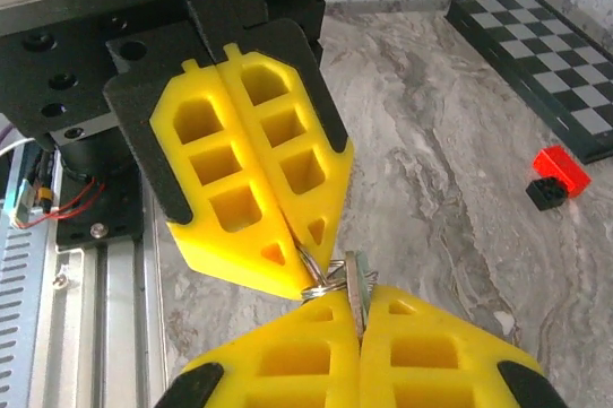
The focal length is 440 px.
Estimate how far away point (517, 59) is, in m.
0.643
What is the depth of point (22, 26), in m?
0.099
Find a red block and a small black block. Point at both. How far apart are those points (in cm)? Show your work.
Red block: at (552, 162), depth ≈ 52.1 cm
Small black block: at (547, 191), depth ≈ 50.0 cm
Difference across the image ≈ 3.6 cm
Depth difference = 52.1 − 50.0 = 2.1 cm
Straight-line distance = √(difference across the image² + depth difference²) = √(3.6² + 2.1²) = 4.2 cm
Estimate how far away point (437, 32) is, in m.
0.738
